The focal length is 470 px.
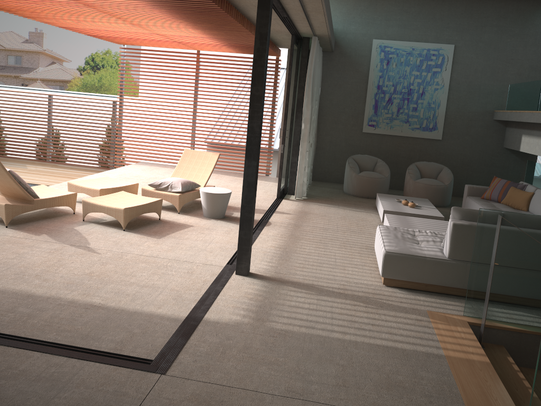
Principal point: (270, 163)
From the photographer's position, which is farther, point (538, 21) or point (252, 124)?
point (538, 21)

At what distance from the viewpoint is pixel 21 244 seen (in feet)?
16.4

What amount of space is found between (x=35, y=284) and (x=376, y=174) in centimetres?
676

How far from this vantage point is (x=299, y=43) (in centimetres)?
859

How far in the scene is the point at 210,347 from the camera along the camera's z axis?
10.7ft

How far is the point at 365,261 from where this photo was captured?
5399 millimetres

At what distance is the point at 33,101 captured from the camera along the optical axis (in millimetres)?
20041

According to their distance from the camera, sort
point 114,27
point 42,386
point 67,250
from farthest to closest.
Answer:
point 114,27 > point 67,250 > point 42,386

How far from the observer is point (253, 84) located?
438 cm

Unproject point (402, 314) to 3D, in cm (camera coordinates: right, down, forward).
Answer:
(115, 131, 406)

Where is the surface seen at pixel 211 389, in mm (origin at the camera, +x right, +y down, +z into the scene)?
(-354, 1346, 2780)

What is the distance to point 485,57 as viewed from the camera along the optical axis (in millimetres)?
9984

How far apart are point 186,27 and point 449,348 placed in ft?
19.2

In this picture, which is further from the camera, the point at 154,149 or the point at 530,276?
the point at 154,149

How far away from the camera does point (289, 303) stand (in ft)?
13.4

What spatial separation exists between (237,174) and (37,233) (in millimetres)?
5888

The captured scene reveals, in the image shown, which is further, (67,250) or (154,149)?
(154,149)

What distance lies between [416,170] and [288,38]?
3.66m

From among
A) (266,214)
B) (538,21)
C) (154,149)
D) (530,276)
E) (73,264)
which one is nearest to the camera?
(530,276)

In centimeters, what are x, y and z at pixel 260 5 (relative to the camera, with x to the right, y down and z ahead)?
(-9, -146, 429)

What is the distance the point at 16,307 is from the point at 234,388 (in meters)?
1.94

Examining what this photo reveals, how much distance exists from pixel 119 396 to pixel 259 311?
4.78 feet

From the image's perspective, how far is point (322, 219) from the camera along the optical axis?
7.21 metres
